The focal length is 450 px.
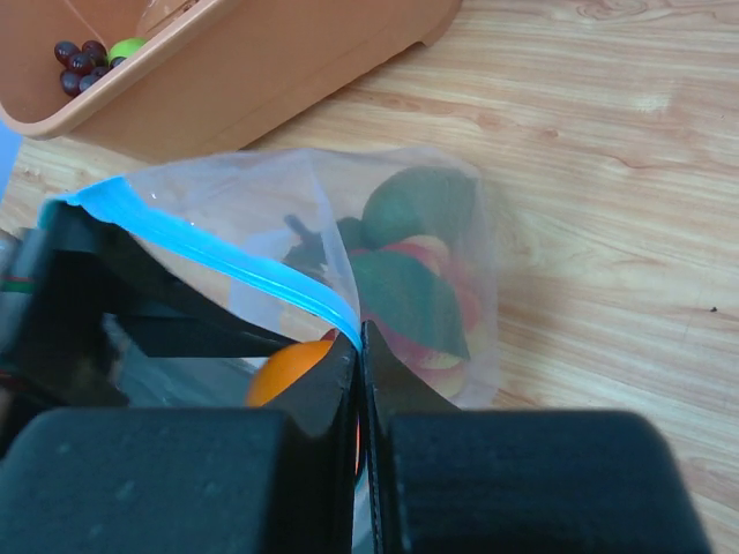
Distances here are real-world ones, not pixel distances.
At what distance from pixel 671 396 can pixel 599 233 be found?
0.113 m

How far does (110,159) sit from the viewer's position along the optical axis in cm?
54.0

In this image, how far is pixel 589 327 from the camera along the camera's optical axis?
0.990 feet

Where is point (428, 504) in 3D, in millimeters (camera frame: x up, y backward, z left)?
(-16, -32, -5)

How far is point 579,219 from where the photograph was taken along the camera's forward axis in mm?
313

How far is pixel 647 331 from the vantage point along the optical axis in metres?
0.287

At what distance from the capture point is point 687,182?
289mm

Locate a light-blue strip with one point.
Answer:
(219, 262)

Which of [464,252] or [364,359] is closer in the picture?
[364,359]

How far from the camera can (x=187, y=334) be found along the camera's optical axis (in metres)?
0.198

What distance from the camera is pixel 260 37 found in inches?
11.66

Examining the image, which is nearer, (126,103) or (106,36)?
(126,103)

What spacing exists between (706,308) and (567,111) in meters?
0.163

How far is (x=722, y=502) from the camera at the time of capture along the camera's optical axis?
26.0 cm

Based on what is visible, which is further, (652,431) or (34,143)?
(34,143)

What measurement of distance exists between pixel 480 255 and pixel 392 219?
2.82 inches

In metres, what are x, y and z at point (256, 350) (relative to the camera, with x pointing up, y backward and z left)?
(-0.037, -0.217, 0.052)

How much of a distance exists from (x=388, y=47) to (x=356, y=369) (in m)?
0.317
